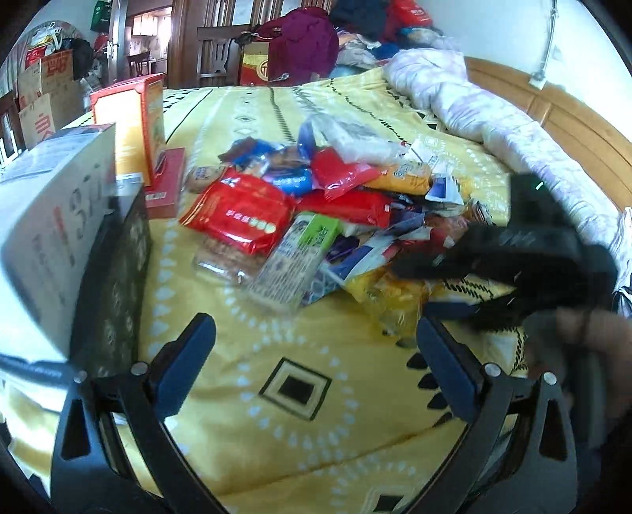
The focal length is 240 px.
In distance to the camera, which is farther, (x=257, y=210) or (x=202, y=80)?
(x=202, y=80)

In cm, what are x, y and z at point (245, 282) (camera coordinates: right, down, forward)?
(-5.6, 2.5, 19.7)

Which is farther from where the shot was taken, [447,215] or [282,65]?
[282,65]

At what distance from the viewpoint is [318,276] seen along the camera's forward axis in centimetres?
19.6

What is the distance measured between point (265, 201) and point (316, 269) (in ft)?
0.262

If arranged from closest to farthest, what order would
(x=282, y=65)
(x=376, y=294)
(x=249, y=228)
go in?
(x=376, y=294)
(x=249, y=228)
(x=282, y=65)

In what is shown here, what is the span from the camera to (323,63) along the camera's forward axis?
1223 mm

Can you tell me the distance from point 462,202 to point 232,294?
24.7cm

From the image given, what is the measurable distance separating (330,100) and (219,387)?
39.80 inches

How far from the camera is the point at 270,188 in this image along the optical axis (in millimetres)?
227

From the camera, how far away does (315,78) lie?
127.7 centimetres

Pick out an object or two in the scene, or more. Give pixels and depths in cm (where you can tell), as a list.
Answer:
- green label [292,261]: 19.1 cm
- red packet [241,214]: 20.6 cm
- folded quilt [494,115]: 54.8 cm
- yellow bedspread [300,336]: 17.5 cm
- wooden headboard [573,119]
- black box [115,277]: 11.6 cm

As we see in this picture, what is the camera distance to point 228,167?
0.779ft

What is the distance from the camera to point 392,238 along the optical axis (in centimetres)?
21.0

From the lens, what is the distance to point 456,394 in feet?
0.199

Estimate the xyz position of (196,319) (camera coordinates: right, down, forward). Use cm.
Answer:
(-4.8, 2.8, 9.0)

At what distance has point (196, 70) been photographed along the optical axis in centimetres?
134.0

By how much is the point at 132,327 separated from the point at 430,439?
0.737 ft
